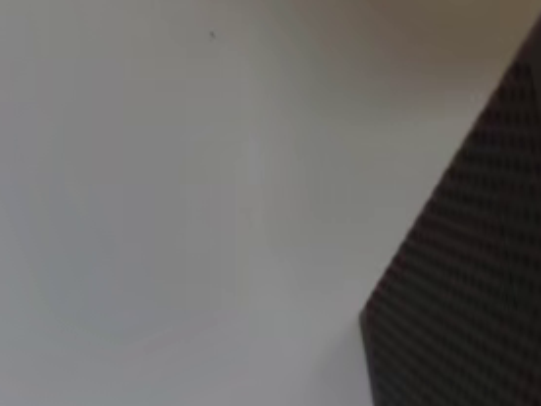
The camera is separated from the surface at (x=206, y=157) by 24.5 centimetres.
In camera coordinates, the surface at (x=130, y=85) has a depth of 25.0 centimetres.
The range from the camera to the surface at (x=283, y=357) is 22.9 centimetres.
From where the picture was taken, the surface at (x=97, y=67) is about 25.1 centimetres away.
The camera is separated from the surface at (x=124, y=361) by 22.5 centimetres.
